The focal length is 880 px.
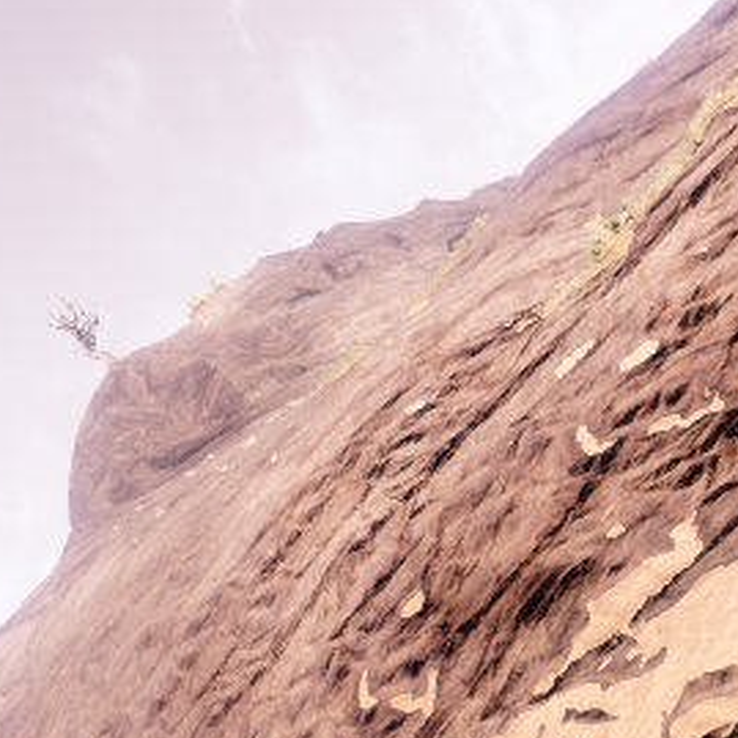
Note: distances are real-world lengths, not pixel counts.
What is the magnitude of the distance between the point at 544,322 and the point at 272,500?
6.08 meters

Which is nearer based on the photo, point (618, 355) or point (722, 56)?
point (618, 355)

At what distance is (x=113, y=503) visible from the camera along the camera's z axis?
3007 centimetres

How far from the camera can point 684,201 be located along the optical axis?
8.17 meters

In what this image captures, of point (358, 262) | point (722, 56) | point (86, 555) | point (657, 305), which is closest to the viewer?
point (657, 305)

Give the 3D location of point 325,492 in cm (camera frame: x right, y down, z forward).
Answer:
(-51, 167, 1199)

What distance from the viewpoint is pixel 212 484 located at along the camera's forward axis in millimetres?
19463

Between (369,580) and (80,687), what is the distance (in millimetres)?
10531

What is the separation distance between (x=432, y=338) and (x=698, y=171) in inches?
204

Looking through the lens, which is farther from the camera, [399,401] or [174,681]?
[174,681]

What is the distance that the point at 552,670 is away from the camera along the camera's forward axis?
4.88m

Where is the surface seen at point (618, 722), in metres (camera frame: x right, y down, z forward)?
(1.14, 1.61, 3.76)

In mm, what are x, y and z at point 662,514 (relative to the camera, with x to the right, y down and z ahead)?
(1759, 867, 4976)

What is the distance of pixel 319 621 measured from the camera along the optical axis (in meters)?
9.66

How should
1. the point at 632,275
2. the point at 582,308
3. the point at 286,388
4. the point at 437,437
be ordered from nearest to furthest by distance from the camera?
1. the point at 632,275
2. the point at 582,308
3. the point at 437,437
4. the point at 286,388

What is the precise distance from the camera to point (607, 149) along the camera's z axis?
13146 millimetres

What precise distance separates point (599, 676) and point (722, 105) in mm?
7367

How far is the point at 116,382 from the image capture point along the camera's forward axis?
35.9 metres

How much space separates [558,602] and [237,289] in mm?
33499

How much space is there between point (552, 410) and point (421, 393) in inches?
157

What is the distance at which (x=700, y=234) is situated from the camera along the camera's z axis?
7.28 meters

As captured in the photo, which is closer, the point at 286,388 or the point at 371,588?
the point at 371,588

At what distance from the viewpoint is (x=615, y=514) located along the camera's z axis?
556 cm
